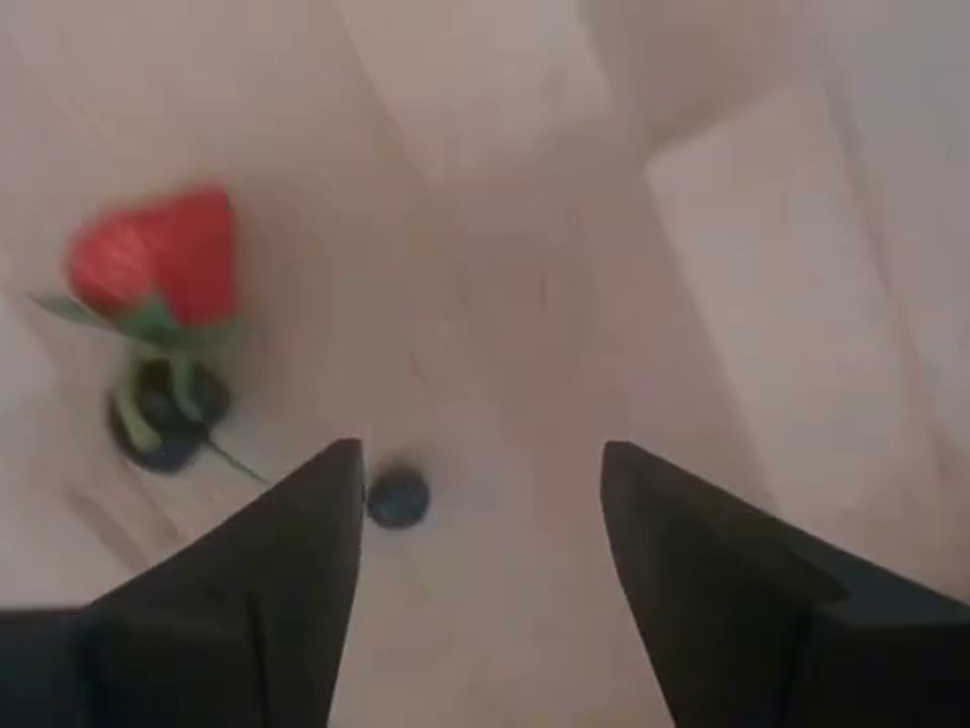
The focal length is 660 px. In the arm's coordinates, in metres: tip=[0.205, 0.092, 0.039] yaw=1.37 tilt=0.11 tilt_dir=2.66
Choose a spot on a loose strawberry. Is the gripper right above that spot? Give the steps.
Loose strawberry: pixel (160, 255)
Where the gripper would land: (471, 382)
Error right in the image ≈ -0.061 m
Error up in the image ≈ 0.034 m
Image right, in the arm's axes = (cos(yaw), sin(yaw)) = (cos(1.37), sin(1.37)) = (0.199, 0.980)
Image up, in the arm's axes = (-sin(yaw), cos(yaw)) = (-0.980, 0.199)
Move = error right × image right + error up × image up = -0.061 × (0.199, 0.980) + 0.034 × (-0.980, 0.199) = (-0.045, -0.053) m
New position = tip + move = (0.205, 0.092) + (-0.045, -0.053) = (0.160, 0.039) m
Length of the move = √((-0.045)² + (-0.053)²) = 0.070 m
Lined up (within 0.02 m)? 0.070 ≥ 0.02, so no
